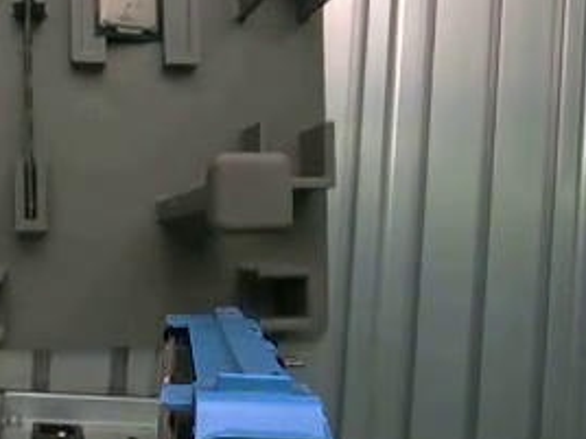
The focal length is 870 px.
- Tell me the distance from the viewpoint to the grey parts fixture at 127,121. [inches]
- 17.3 in
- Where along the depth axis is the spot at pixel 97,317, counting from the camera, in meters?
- 0.432 m
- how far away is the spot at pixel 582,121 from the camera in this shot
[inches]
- 20.8 in
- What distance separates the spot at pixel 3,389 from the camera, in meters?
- 0.422 m
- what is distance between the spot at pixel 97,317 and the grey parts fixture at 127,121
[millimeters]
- 102 mm
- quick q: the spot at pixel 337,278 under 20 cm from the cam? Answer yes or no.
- no
